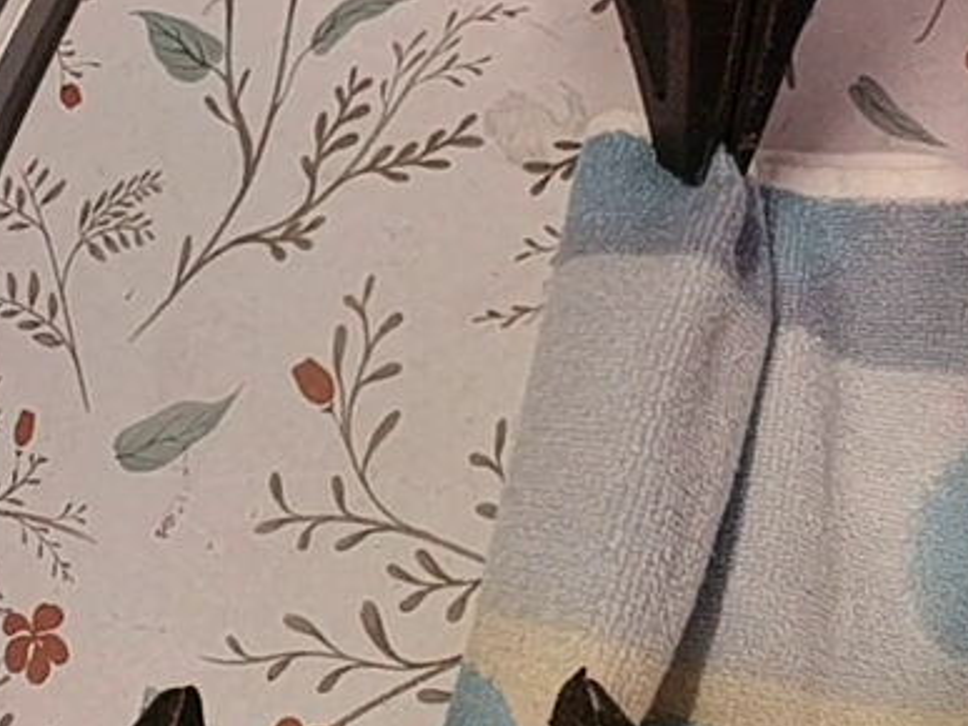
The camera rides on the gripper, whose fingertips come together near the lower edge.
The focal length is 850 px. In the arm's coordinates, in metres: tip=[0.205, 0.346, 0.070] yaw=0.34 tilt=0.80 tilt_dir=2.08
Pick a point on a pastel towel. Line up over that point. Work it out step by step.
Pastel towel: at (831, 511)
Going straight down, the gripper lands at: (434, 668)
Gap right in the picture ≈ 0.074 m
Gap up in the picture ≈ 0.023 m
Picture right, in the arm's axes = (cos(yaw), sin(yaw)) = (cos(0.34), sin(0.34)) = (0.943, 0.333)
Picture up, in the arm's axes = (-sin(yaw), cos(yaw)) = (-0.333, 0.943)
Move = gap right * picture right + gap up * picture up = 0.074 * (0.943, 0.333) + 0.023 * (-0.333, 0.943) = (0.062, 0.046) m
New position = tip + move = (0.205, 0.346) + (0.062, 0.046) = (0.267, 0.392) m
Length of the move = sqrt(0.062^2 + 0.046^2) = 0.077 m
Lined up already (within 0.02 m)? 0.077 >= 0.02, so no
